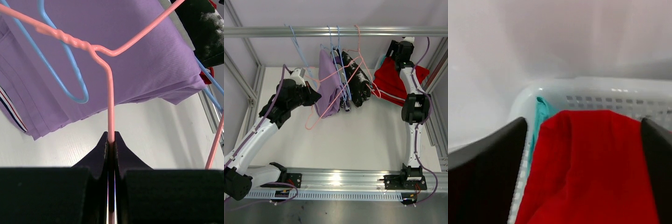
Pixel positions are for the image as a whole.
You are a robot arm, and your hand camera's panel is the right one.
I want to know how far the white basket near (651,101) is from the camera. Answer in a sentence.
From where the picture was taken, the white basket near (651,101) is about 234 millimetres away.
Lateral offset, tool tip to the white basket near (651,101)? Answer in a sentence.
The TCP must translate sideways to align with the white basket near (651,101), by 64 millimetres to the right.
